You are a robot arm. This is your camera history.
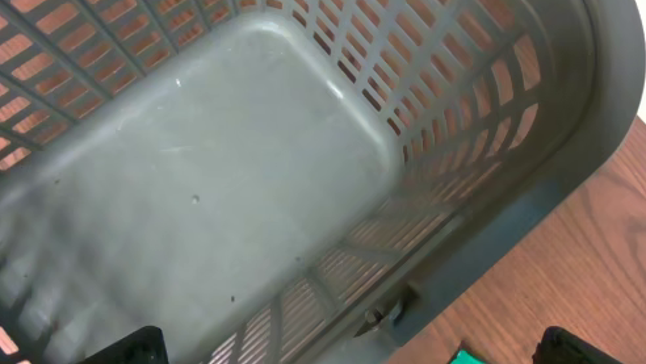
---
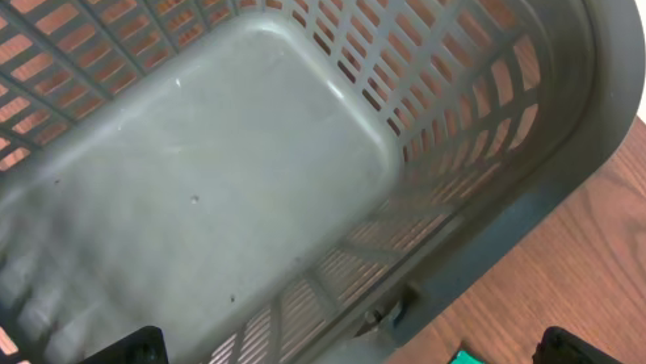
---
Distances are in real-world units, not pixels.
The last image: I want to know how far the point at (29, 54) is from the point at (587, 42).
35.6 centimeters

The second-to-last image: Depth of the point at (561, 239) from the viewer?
43.6 centimeters

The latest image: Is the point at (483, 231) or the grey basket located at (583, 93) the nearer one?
The point at (483, 231)

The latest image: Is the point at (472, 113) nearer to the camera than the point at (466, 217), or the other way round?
The point at (466, 217)

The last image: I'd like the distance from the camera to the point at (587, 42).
20.1 centimeters

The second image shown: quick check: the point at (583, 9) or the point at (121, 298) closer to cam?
The point at (583, 9)

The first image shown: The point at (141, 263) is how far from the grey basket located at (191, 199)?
7.3 centimeters

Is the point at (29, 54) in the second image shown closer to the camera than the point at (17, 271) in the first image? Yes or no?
Yes

